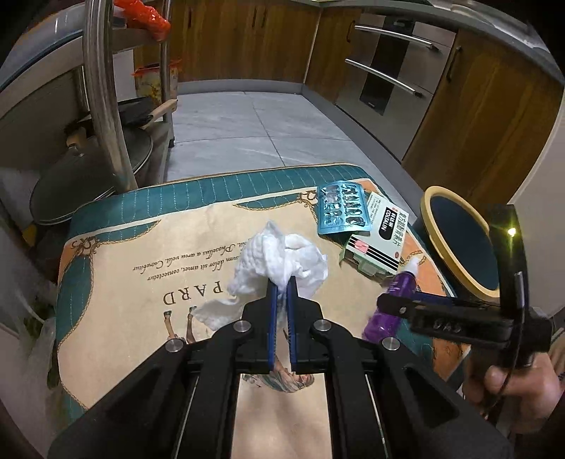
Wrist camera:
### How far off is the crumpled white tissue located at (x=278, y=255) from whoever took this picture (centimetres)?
11.5 cm

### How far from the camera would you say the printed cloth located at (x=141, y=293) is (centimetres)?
17.9 cm

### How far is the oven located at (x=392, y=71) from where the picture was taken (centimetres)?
61.6 cm

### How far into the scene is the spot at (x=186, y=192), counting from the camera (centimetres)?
26.9 cm

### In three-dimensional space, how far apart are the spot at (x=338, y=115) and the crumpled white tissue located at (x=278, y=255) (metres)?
1.208 m

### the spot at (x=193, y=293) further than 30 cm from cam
No

